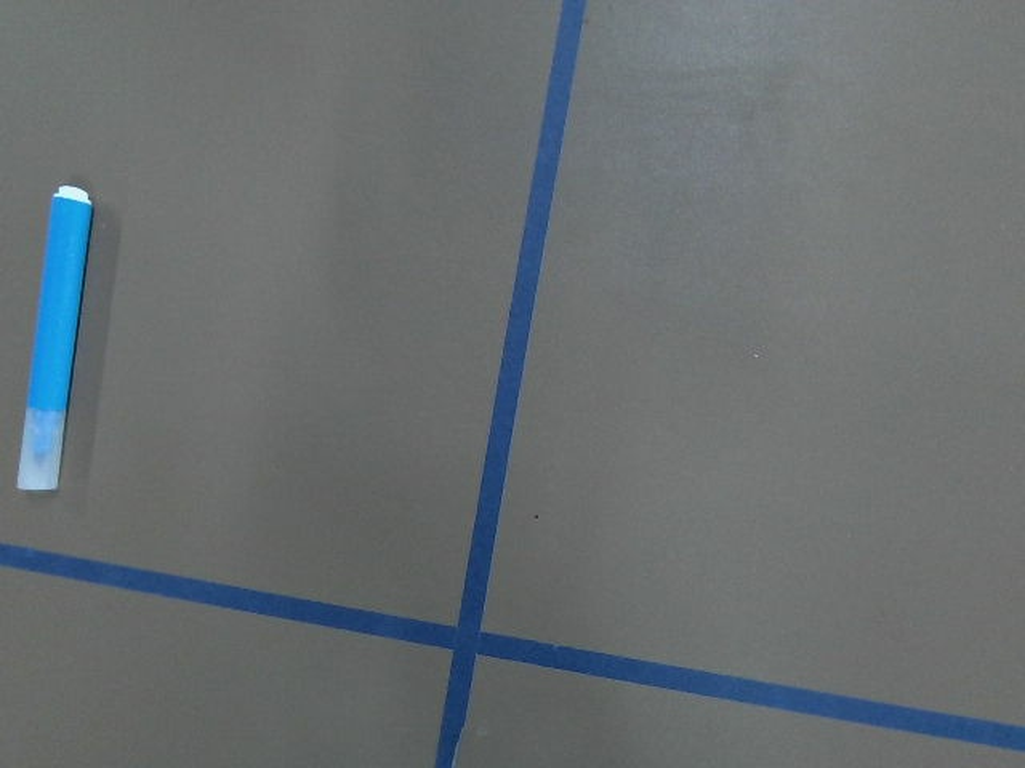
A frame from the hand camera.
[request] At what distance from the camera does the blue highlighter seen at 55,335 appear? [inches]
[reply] 13 inches
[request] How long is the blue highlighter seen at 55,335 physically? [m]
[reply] 0.13 meters
